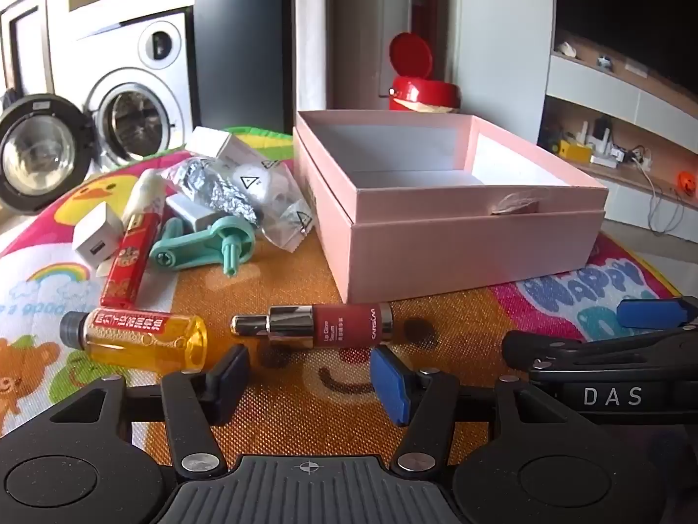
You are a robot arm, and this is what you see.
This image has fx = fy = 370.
Sweeping across the picture rightward, which of the dark red lip gloss tube or the orange bottle at (147, 341) gets touched last?
A) the orange bottle B) the dark red lip gloss tube
B
If a bug swapped left and right in a detector, which object would it wrongly call the right one, the orange bottle at (147, 341) or the dark red lip gloss tube?
A) the dark red lip gloss tube B) the orange bottle
B
